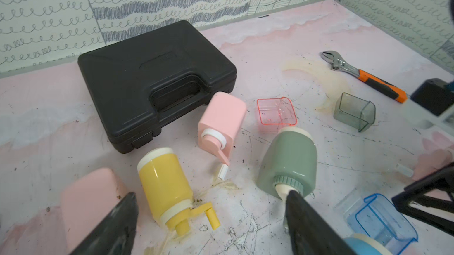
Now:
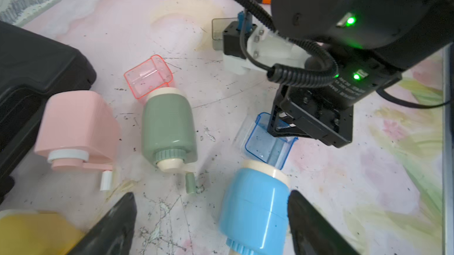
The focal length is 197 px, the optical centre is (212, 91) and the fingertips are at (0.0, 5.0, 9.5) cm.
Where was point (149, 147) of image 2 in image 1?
[277, 168]
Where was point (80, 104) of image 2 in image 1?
[236, 107]
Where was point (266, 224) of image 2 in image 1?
out of view
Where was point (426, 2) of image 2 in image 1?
out of view
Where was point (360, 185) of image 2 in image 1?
out of view
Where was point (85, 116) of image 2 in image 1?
[237, 117]
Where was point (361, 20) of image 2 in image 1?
out of view
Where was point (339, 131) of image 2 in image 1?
out of view
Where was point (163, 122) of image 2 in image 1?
[295, 155]
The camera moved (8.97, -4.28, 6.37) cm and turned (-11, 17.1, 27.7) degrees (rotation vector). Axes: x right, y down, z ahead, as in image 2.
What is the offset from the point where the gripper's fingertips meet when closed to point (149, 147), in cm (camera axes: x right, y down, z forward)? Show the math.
Match in image 1: (277, 168)
Lens distortion: small
Corrected for the turn = (277, 168) rotated by (11, -17.1, -27.7) degrees = (233, 103)
Shift in x = 233 − 149 = 84 px
Pixels from centre = 233 − 212 = 21 px
Depth = (focal length × move right − pixels from centre × move ahead) ÷ shift = (197 × 8.97 − 21 × 6.37) ÷ 84 = (1767.09 − 133.77) ÷ 84 = 1633.32 ÷ 84 = 19.4 cm
Right of the camera ≈ -6.2 cm
Down from the camera ≈ 5.2 cm
From the fingertips = (right, down, depth) − fingertips = (-6.2, 5.2, 19.4) − (0.0, 5.0, 9.5) = (-6.2, 0.2, 9.9) cm
Would closing now pinch that exact spot? no
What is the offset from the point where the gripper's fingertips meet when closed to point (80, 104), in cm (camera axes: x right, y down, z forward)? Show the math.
Match in image 1: (236, 107)
Lens distortion: small
Corrected for the turn = (236, 107) rotated by (11, -17.1, -27.7) degrees = (174, 71)
Shift in x = 174 − 80 = 94 px
Pixels from centre = 174 − 212 = -38 px
Depth = (focal length × move right − pixels from centre × move ahead) ÷ shift = (197 × 8.97 − (-38) × 6.37) ÷ 94 = (1767.09 − (-242.06)) ÷ 94 = 2009.15 ÷ 94 = 21.4 cm
Right of the camera = (x − centre x) × depth ÷ focal length = (80 − 212) × 21.4 ÷ 197 = -14.3 cm
Down from the camera = (y − centre y) × depth ÷ focal length = (104 − 91) × 21.4 ÷ 197 = 1.4 cm
From the fingertips = (right, down, depth) − fingertips = (-14.3, 1.4, 21.4) − (0.0, 5.0, 9.5) = (-14.3, -3.6, 11.9) cm
Would closing now pinch that exact spot? no
